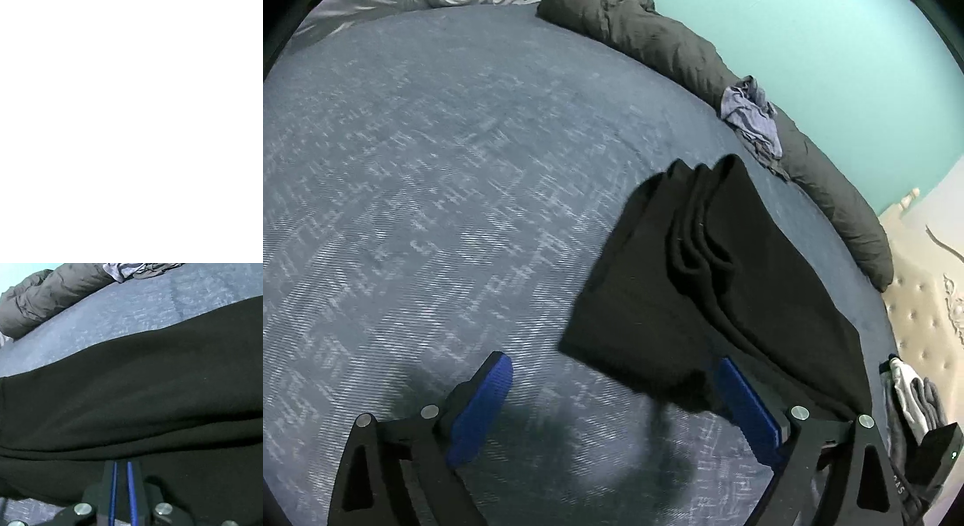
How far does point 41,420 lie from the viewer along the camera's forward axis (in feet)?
0.775

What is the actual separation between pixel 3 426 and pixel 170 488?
0.238m

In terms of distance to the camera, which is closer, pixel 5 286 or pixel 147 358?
pixel 147 358

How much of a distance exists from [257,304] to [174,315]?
0.168m

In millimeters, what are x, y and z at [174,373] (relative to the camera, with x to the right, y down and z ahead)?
(39, -20, 191)

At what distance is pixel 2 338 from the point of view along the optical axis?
116.2 cm

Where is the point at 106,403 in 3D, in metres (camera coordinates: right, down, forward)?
(-0.023, 0.008, 0.199)

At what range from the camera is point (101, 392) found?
215 millimetres

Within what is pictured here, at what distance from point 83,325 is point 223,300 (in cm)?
35.4

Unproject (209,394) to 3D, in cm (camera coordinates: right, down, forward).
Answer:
(5.3, -0.1, 14.1)

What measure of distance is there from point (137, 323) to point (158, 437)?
0.281 meters

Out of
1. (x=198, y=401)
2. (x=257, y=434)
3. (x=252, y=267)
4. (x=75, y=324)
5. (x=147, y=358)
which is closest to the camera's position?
(x=257, y=434)

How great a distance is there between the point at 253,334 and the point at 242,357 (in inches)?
1.30

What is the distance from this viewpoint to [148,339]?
0.729 ft

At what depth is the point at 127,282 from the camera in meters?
0.685

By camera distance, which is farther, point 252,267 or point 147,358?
point 252,267

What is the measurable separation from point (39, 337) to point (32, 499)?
2.076 feet

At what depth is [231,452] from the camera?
129 mm

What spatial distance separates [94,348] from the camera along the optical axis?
245mm

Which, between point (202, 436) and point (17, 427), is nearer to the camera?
point (202, 436)

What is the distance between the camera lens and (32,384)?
0.266 metres

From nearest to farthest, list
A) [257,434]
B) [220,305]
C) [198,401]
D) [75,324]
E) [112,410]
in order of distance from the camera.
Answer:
1. [257,434]
2. [198,401]
3. [112,410]
4. [220,305]
5. [75,324]

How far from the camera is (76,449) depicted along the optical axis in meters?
0.192
